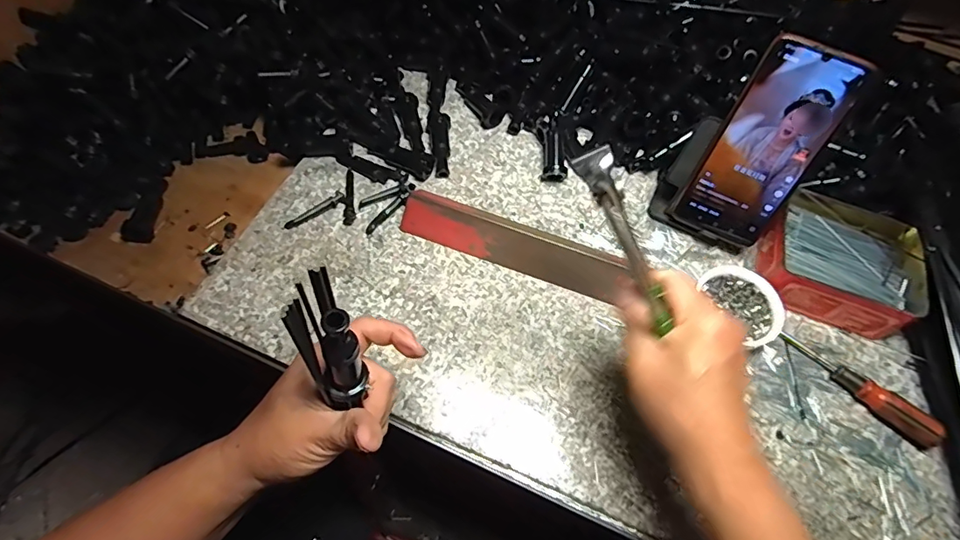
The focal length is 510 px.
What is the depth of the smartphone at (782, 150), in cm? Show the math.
Opposite edges: (832, 47), (705, 238)
True span across the view ~ 18.8 cm
Apparent span = sqrt((832 - 705)**2 + (238 - 47)**2) = 229 px
Distance = focal length * true span / apparent span = 510 * 18.8 / 229 = 41.9 cm
